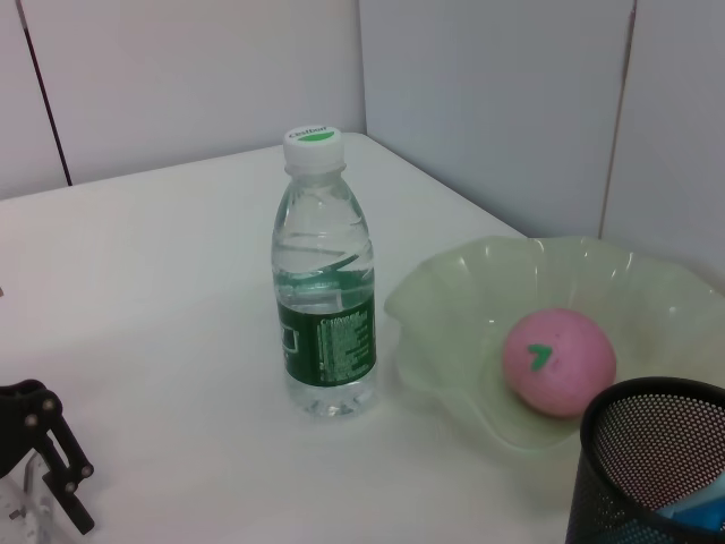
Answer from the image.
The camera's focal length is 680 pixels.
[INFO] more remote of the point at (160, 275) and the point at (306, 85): the point at (306, 85)
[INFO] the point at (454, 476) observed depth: 39.4 cm
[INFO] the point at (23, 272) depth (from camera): 61.1 cm
